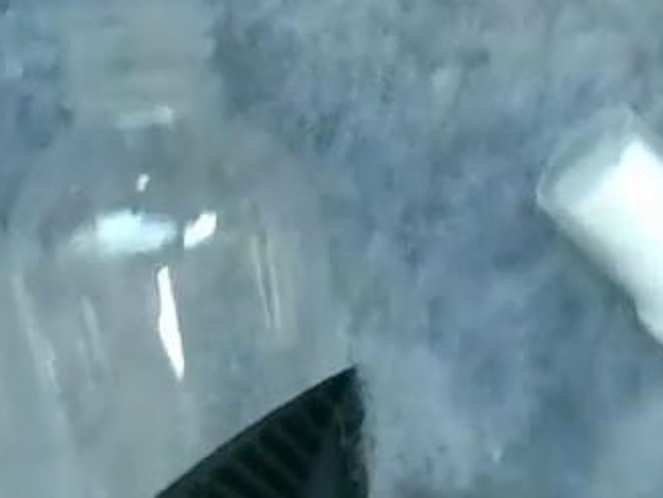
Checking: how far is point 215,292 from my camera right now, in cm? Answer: roughly 14.4 cm
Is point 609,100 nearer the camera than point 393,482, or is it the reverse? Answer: point 609,100
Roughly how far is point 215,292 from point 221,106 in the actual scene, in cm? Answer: roughly 3.0 cm
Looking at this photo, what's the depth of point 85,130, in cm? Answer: roughly 13.6 cm
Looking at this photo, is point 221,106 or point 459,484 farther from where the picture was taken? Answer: point 459,484
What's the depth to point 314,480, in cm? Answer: roughly 11.0 cm
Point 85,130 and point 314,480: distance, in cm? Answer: roughly 6.2 cm
